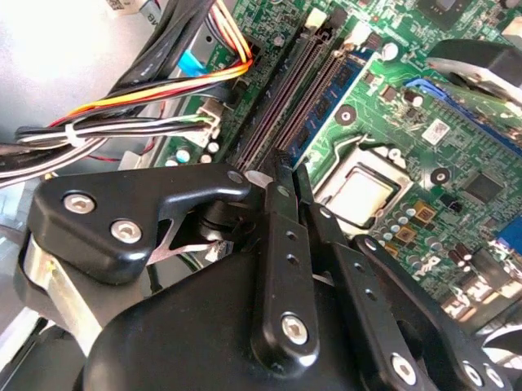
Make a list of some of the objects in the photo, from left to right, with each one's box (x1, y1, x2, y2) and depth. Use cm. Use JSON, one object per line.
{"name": "bundled power cable", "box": [0, 0, 253, 187], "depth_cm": 12.9}
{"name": "white cable tie", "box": [64, 124, 86, 147], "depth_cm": 12.9}
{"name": "green motherboard", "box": [212, 0, 522, 329], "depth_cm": 20.3}
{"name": "blue RAM stick", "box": [285, 49, 374, 165], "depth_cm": 15.5}

